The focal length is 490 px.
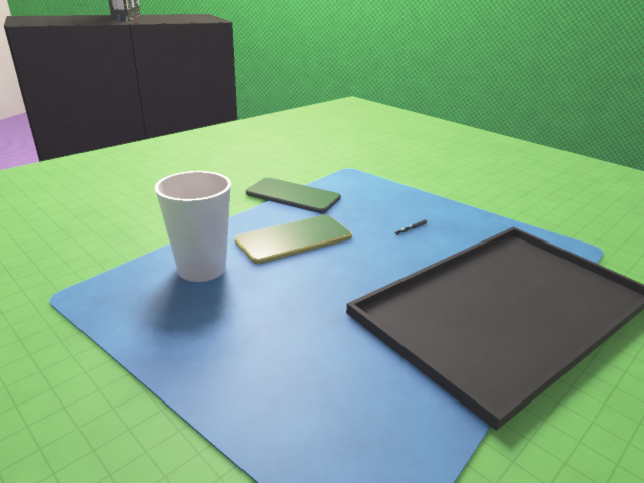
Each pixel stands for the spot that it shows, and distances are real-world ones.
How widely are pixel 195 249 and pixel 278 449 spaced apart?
0.816ft

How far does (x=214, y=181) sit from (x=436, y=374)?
32.7 centimetres

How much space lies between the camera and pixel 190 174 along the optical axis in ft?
1.888

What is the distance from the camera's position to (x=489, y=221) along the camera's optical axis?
732 mm

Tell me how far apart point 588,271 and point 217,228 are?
457 mm

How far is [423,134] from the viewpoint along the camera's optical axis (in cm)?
111.2

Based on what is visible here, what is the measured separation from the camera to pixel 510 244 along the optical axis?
669 mm

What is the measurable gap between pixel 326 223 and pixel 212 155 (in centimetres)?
36.4

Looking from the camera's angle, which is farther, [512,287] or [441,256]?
[441,256]

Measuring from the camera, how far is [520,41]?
2563mm

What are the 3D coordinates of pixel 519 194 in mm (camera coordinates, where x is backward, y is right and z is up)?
(-831, 335, 79)

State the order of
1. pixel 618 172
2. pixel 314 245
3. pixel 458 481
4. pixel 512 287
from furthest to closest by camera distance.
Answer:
pixel 618 172 > pixel 314 245 > pixel 512 287 > pixel 458 481

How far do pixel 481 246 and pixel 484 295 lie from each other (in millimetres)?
103

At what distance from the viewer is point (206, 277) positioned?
1.875 ft

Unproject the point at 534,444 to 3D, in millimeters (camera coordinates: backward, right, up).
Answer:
(-394, 171, -163)

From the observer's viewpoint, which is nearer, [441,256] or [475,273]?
[475,273]

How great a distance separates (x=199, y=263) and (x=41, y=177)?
0.450 m

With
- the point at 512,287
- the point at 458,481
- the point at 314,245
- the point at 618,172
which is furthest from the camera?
the point at 618,172

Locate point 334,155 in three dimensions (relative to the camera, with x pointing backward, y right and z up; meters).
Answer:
(-0.971, 0.025, 0.170)

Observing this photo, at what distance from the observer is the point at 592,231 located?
0.720m

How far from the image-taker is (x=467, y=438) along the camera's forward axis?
394 millimetres

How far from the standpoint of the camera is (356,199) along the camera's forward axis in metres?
0.786

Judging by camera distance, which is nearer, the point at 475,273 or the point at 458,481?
the point at 458,481
